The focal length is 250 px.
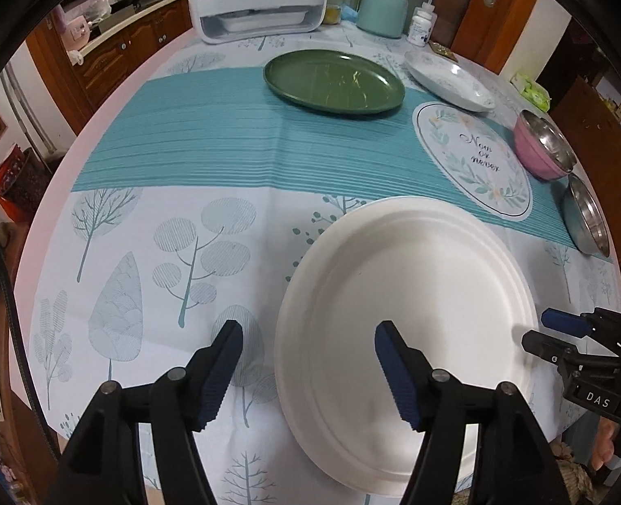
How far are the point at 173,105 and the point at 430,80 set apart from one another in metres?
0.35

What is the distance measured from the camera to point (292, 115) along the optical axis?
235mm

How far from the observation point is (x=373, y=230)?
16.9cm

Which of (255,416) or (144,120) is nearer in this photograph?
(255,416)

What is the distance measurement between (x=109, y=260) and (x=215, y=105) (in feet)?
0.65

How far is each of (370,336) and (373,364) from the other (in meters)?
0.02

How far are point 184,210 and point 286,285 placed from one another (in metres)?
0.10

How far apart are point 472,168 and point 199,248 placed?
294 mm

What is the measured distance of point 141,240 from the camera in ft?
0.55

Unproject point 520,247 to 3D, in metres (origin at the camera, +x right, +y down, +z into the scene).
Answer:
(0.229, -0.008, 0.202)

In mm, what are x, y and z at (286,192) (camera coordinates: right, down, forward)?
(-19, -48, 195)

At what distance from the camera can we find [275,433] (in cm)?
12.7

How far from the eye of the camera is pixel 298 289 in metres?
0.15

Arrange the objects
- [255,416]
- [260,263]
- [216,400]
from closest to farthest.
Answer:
[216,400] < [255,416] < [260,263]

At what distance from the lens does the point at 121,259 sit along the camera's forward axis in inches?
6.32

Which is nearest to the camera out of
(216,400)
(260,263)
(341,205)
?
(216,400)

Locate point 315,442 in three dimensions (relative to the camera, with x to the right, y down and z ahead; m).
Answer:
(0.003, 0.107, 0.112)

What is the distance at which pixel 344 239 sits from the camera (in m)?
0.16

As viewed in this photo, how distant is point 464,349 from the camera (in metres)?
0.15

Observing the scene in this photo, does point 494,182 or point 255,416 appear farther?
point 494,182

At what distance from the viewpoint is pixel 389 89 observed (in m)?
0.26

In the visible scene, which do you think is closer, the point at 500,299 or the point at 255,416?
the point at 255,416

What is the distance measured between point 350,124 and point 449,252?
160 mm
